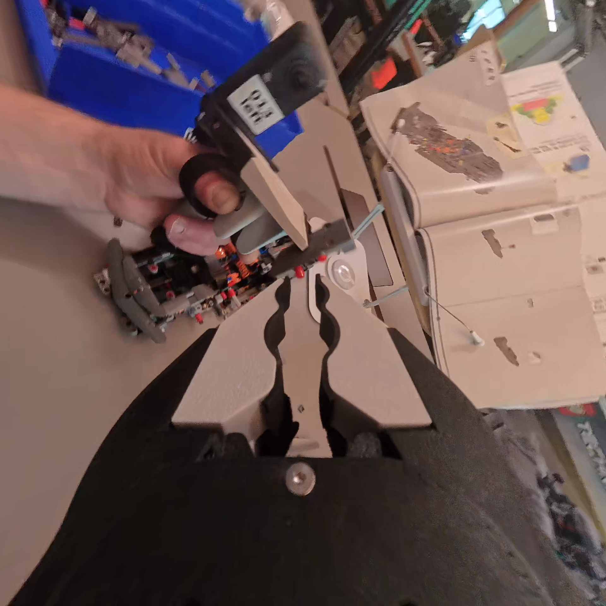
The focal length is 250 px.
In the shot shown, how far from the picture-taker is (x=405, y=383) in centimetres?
7.4

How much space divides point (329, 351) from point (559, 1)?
8.84m

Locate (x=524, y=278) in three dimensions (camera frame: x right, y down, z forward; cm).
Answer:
(28.1, -3.1, 32.2)

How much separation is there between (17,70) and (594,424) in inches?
34.10

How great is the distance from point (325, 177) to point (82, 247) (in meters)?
0.49

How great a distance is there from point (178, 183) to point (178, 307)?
12.3 cm

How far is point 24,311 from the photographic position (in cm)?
22.2

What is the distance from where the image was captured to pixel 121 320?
26.3 centimetres

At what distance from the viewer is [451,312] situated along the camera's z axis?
0.33 meters

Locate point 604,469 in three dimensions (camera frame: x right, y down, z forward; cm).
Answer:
(44.9, 24.8, 37.8)

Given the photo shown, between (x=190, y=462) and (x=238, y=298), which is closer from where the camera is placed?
(x=190, y=462)

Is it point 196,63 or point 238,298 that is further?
point 196,63

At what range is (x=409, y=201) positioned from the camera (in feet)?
1.16

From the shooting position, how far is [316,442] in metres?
0.36

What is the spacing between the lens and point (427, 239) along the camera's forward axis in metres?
0.32

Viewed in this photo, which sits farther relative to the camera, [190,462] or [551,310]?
[551,310]

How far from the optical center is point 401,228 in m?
0.35

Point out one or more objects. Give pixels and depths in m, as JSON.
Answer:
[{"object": "partly built lego model", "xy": [183, 285], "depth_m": 0.280}, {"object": "counter", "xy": [49, 328], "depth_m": 0.228}]
